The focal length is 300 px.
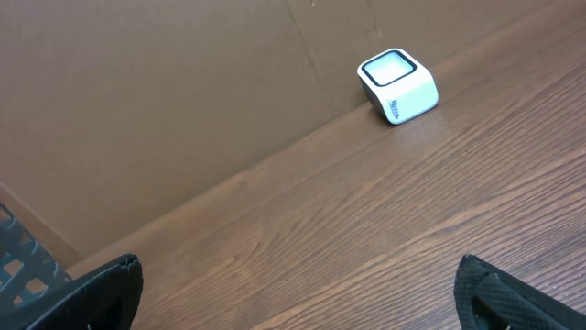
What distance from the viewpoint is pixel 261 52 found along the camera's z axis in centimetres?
56.5

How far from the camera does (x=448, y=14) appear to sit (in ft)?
1.956

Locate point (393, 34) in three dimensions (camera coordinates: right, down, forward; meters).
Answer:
(0.199, -0.264, 0.593)

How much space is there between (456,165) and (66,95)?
65.0 centimetres

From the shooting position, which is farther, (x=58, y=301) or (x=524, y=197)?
(x=524, y=197)

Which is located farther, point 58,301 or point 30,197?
point 30,197

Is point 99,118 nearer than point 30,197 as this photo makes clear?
Yes

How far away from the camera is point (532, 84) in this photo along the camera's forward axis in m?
0.413

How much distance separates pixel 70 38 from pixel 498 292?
661mm

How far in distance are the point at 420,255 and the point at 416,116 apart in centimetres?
27.8

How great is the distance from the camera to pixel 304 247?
357 millimetres

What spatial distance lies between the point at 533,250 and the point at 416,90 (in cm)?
29.9

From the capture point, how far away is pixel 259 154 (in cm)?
64.5

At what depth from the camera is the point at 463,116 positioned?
0.426 meters

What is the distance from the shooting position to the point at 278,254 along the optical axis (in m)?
0.368

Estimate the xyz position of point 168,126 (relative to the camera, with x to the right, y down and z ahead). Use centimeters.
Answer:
(-25.1, -7.9, 58.9)

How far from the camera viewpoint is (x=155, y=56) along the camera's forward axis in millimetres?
537

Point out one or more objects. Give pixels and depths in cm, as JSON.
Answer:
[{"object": "scanner", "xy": [398, 84], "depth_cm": 47.2}]
